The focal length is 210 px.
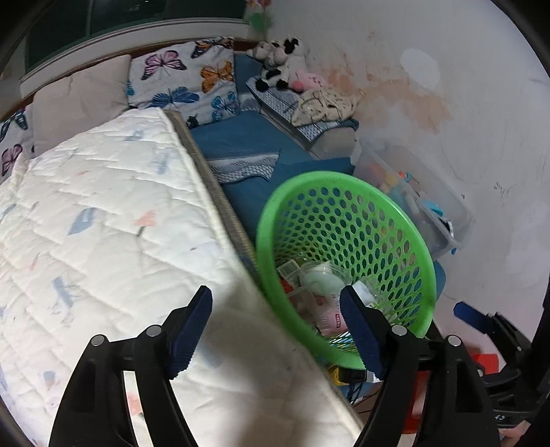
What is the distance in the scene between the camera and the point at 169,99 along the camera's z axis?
753 millimetres

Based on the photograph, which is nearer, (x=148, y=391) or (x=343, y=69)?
(x=148, y=391)

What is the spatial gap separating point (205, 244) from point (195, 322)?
12.0cm

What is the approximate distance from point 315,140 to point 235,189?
1.360 feet

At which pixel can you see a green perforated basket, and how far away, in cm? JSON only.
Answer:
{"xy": [347, 193], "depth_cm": 32.2}

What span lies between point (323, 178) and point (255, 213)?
0.364m

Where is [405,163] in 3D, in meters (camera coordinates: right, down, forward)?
(0.533, -0.283, 0.706)

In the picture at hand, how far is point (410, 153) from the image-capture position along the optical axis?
0.673 meters

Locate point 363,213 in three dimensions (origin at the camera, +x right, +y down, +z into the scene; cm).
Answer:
(15.2, -3.5, 34.0)

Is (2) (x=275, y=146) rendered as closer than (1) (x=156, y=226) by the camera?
No

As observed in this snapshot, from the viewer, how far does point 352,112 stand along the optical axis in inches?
31.77

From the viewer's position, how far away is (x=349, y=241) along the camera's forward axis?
1.275 feet

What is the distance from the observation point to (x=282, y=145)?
35.49 inches

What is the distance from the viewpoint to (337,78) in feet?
2.679

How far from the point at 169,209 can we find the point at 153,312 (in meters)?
0.115

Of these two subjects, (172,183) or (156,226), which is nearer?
(156,226)

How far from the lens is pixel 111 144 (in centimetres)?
27.0

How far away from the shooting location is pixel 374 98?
71.2cm

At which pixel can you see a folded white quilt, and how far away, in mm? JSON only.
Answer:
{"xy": [103, 234], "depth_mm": 179}
